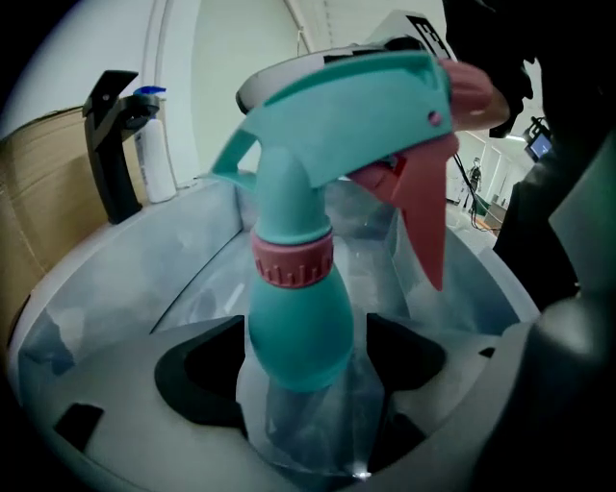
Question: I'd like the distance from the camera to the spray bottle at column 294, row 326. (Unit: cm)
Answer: 5.4 cm

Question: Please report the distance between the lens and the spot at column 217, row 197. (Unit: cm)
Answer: 23.7 cm

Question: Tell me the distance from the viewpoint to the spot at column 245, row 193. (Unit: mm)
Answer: 292 mm

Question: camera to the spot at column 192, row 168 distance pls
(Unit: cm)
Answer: 28.7 cm

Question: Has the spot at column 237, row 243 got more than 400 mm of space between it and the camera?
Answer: No

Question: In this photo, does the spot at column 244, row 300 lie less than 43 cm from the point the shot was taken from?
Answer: Yes

